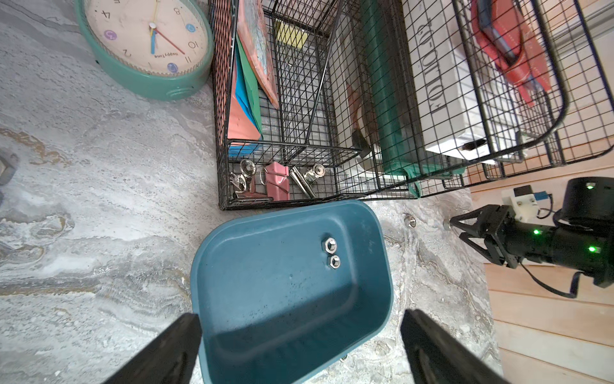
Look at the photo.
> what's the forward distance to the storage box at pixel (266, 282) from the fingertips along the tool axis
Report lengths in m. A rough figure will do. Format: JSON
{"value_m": 0.14}
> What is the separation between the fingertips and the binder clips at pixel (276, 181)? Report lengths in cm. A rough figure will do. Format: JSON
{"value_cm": 20}
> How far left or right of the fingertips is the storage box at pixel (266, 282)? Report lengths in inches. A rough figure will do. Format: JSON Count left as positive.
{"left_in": 2}
